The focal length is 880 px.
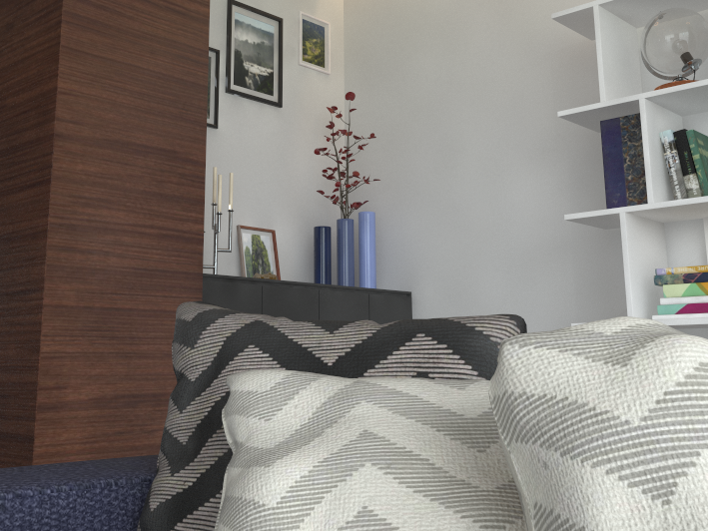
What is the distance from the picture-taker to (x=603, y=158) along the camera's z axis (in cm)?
296

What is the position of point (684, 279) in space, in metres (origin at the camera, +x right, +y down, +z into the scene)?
(1.00, 0.04, 2.72)

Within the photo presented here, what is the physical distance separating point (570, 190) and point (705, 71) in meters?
0.63

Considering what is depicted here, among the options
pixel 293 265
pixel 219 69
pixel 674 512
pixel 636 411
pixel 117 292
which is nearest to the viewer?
pixel 674 512

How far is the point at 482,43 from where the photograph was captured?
11.8 ft

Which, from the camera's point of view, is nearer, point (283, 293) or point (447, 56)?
point (283, 293)

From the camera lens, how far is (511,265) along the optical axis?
3.45 m

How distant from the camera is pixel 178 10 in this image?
2.86 metres

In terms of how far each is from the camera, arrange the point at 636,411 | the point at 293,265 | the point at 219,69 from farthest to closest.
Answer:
1. the point at 293,265
2. the point at 219,69
3. the point at 636,411

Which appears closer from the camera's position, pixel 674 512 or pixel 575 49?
pixel 674 512

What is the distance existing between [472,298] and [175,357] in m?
2.63

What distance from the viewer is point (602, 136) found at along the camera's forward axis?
297 cm

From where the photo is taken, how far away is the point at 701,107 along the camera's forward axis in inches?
114

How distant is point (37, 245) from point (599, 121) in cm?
190

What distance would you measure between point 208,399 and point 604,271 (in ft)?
8.11

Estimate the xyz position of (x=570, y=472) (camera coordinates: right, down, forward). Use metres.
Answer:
(0.13, 0.12, 0.55)

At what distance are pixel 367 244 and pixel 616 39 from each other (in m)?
1.34

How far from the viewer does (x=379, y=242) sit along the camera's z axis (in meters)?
3.90

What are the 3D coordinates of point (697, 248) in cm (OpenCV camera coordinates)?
(114, -6, 297)

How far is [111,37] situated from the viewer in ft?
8.71

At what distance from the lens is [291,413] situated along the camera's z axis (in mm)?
792

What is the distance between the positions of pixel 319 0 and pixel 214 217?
1388 mm

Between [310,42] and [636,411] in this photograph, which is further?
[310,42]
